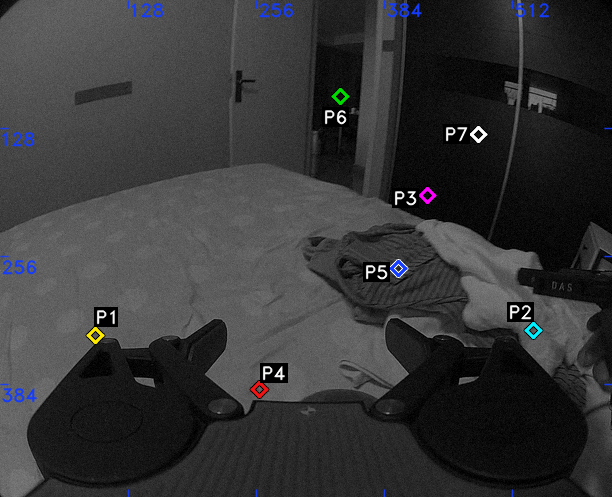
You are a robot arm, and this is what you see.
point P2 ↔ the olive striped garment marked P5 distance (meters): 0.23
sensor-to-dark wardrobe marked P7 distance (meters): 1.29
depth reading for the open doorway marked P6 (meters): 3.64
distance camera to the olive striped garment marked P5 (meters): 0.44
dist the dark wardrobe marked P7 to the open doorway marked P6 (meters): 2.89
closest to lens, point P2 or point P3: point P2
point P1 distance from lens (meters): 0.38
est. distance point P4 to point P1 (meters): 0.30
